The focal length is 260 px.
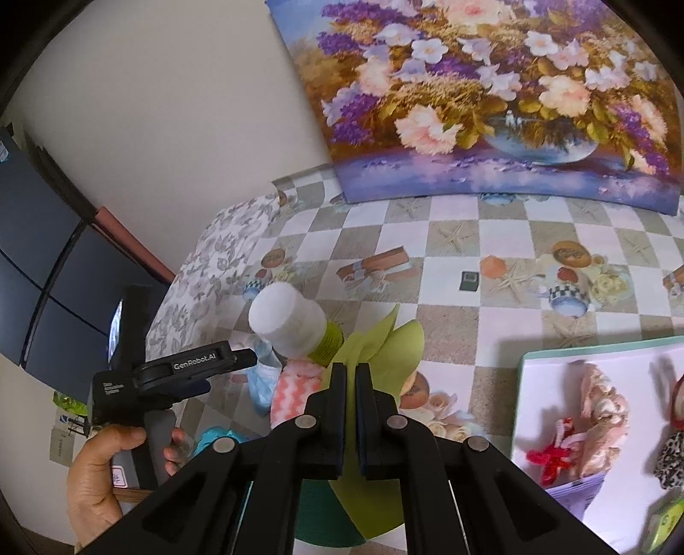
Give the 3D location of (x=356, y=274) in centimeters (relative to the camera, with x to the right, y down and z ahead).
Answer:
(1.3, -3.3, 32.7)

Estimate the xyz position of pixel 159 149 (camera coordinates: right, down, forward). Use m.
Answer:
(-0.541, -0.439, 0.523)

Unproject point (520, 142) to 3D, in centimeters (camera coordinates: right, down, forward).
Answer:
(21.7, -19.8, 23.0)

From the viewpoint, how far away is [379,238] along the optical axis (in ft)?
1.124

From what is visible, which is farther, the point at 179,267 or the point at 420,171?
the point at 179,267

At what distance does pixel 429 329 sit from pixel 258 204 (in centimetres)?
49.7

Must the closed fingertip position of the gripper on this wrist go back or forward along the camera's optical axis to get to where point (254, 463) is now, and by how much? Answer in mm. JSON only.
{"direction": "back", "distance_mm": 67}

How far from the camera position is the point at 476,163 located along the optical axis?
0.915ft

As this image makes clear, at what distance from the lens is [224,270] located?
0.479m

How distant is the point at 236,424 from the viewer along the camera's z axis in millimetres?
285

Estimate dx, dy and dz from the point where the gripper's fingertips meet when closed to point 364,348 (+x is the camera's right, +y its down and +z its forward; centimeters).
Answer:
(0.9, -1.0, 1.7)

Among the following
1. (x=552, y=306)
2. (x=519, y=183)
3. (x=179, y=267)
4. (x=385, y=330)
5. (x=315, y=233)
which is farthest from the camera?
(x=179, y=267)

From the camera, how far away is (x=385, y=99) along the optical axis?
0.866 ft

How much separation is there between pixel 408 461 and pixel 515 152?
1.165 ft

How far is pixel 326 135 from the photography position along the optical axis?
33.2cm

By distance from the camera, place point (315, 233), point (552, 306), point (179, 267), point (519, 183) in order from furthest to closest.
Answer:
point (179, 267) > point (315, 233) > point (519, 183) > point (552, 306)

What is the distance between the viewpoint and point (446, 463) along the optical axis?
6.2 centimetres

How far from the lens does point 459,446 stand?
2.67 inches

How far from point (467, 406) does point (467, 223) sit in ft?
0.709

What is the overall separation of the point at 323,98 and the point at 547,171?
1.051 ft

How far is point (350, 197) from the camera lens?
0.397 meters

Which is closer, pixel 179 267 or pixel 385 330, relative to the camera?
pixel 385 330

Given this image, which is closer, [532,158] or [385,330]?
[385,330]

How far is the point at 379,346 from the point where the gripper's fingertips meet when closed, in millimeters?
28

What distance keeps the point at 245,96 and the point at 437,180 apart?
402mm

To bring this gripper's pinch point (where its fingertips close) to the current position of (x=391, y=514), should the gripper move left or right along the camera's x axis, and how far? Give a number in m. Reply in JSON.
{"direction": "right", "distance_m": 0.018}

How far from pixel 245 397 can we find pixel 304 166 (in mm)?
458
